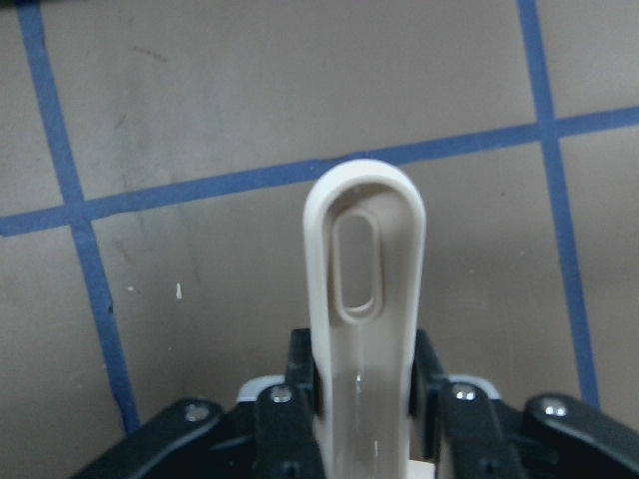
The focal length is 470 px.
I'd like the distance from the camera to the spot at (157,128). (Unit: mm) Number only.

228

Estimate depth: the spot at (516,109). (Unit: mm) Number only.

236

closer to camera: the spot at (130,455) or the spot at (591,203)?

spot at (130,455)

How far from the camera would you say the spot at (426,442) is, in mm? Number only.

125

What depth would a depth sensor at the camera report for the spot at (86,413), in mm? Number only.

234

the spot at (380,74) further than 100 mm from cam
Write 1 for yes and 0 for no.

1

If I drew a straight line from the spot at (86,413) to the spot at (591,203), how long would it be, in mm? Number only.

279

